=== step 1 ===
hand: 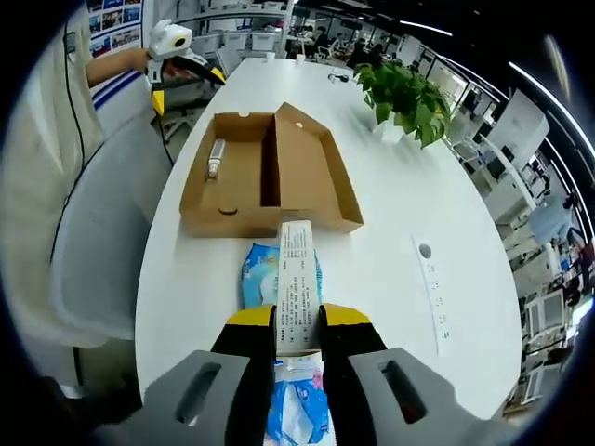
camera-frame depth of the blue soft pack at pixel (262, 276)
26.7 cm
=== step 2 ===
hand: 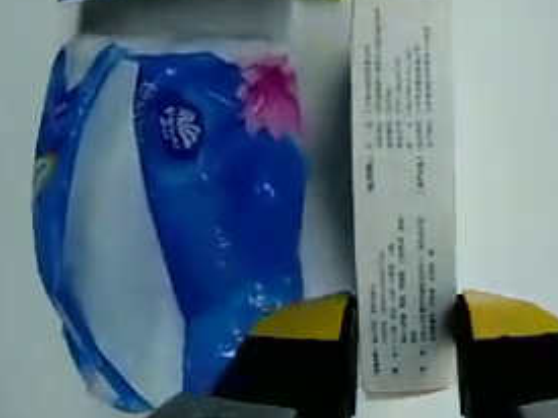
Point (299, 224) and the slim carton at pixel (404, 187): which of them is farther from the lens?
Point (299, 224)
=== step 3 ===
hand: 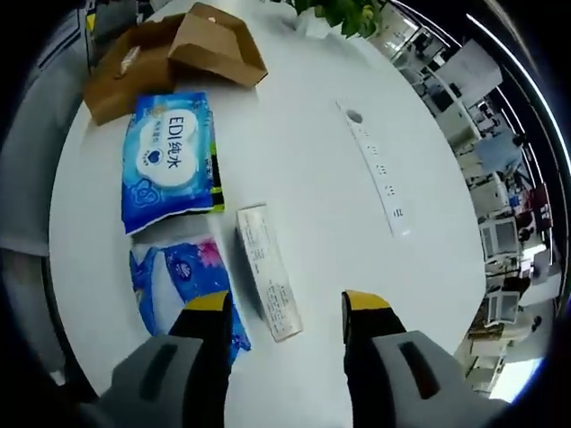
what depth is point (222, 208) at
20.9 cm
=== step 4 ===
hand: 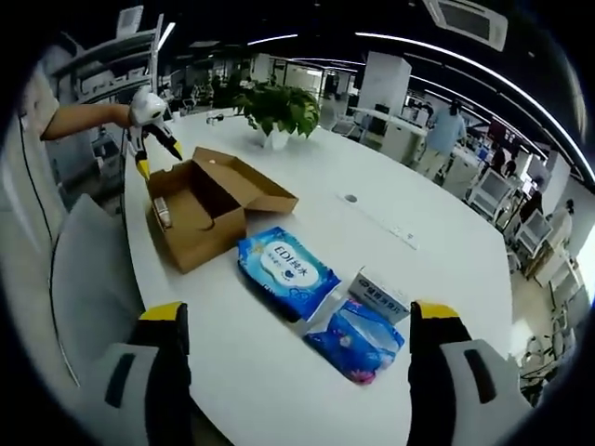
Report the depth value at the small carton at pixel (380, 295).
28.3 cm
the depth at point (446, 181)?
221.5 cm
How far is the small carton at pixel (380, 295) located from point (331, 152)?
72.7 cm
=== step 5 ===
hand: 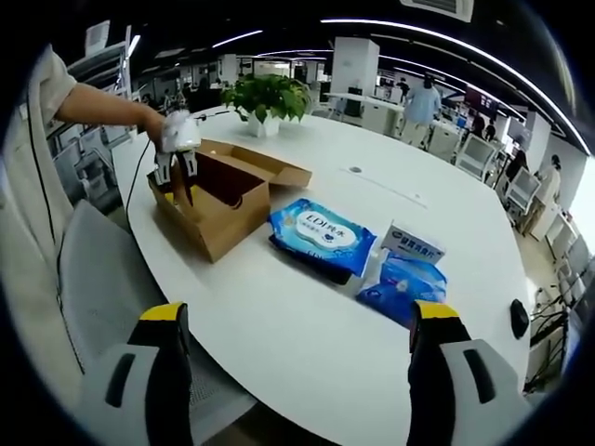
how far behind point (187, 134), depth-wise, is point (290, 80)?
37.5 cm
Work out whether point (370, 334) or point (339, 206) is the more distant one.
Point (339, 206)
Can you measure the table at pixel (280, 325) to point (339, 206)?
30.0 cm
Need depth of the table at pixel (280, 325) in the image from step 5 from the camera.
24.3 cm
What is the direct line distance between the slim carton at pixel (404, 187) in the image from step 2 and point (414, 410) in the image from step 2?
13.2 cm
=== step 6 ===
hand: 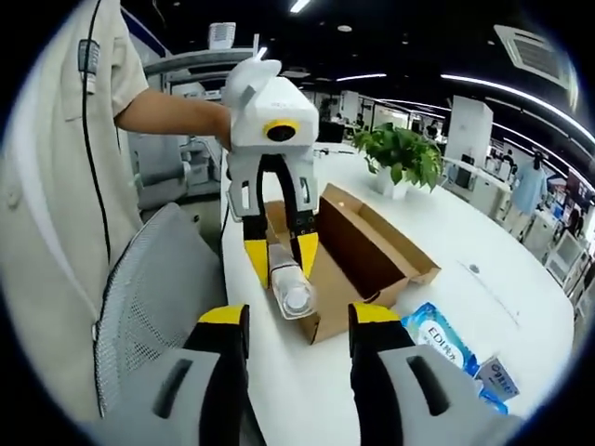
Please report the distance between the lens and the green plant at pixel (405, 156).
59.1 cm
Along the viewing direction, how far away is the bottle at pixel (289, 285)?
13.9 cm
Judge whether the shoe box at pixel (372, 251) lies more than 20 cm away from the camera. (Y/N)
Y
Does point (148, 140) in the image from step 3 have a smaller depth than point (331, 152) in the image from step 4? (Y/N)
Y
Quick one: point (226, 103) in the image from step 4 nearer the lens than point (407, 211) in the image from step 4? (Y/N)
N
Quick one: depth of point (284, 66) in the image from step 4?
491.1 cm
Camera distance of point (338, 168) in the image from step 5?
59.9 cm
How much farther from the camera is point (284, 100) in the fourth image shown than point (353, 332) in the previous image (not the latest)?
41.1 cm
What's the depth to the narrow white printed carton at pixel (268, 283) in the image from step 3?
14.5 cm
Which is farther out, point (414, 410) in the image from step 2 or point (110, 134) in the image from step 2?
Point (414, 410) in the image from step 2
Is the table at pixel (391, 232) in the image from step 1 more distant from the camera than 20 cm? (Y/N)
Y
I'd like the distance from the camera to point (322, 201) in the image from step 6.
46.9 cm
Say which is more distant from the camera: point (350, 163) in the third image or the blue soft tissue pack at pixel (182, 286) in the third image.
Point (350, 163) in the third image
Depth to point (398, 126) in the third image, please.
39.2 cm
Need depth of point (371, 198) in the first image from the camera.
44.5 cm
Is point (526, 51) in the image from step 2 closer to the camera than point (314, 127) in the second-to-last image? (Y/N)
Y
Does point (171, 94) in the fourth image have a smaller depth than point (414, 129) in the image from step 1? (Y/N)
N
